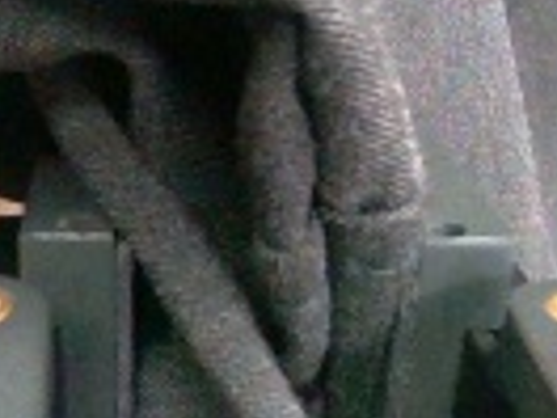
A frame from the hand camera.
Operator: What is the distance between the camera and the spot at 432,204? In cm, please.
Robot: 8.8 centimeters
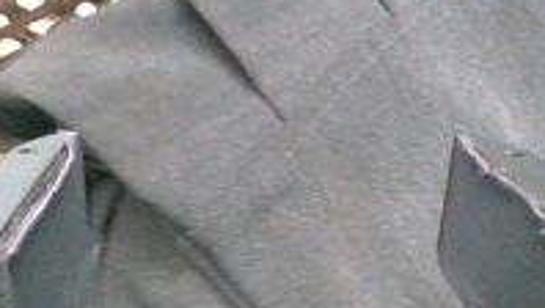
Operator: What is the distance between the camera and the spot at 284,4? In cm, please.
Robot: 19.5 centimeters
